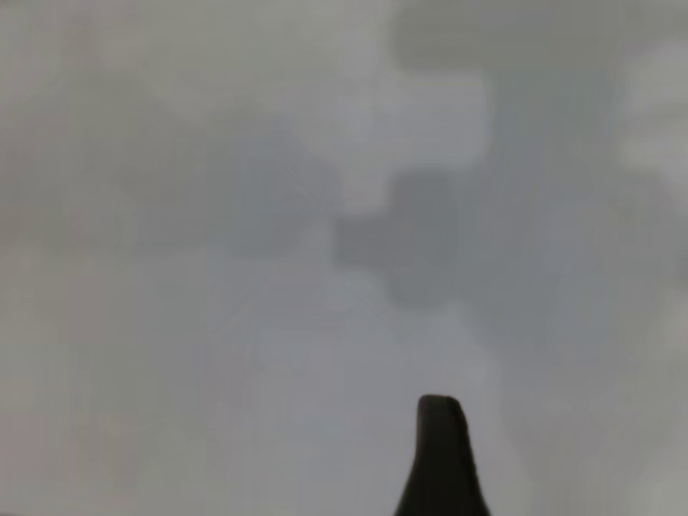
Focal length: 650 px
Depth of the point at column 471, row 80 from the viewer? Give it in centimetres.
26.2 cm
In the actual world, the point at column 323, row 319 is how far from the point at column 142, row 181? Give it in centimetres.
9.8 cm
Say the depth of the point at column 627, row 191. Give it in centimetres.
26.9 cm
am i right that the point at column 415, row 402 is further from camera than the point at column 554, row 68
yes
